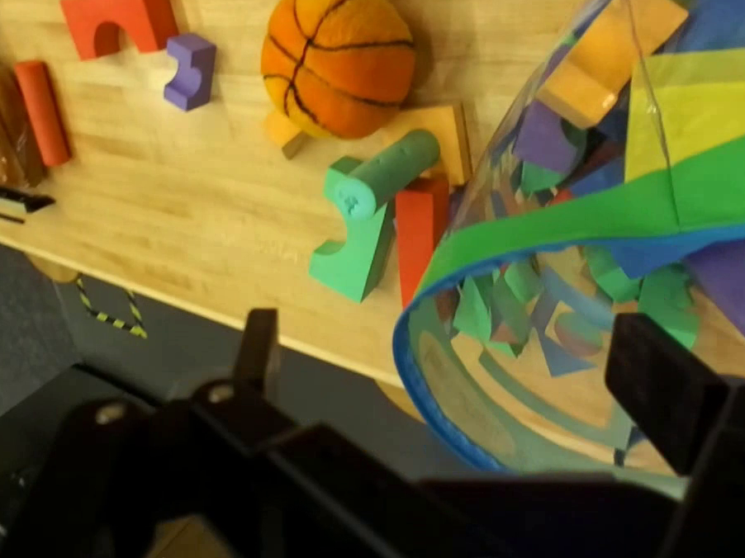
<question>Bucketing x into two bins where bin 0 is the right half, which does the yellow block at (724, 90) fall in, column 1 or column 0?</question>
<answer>column 0</answer>
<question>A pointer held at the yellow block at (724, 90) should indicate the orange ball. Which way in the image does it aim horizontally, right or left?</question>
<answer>left</answer>
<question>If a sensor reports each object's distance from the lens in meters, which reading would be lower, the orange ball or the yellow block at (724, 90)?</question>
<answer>the yellow block</answer>
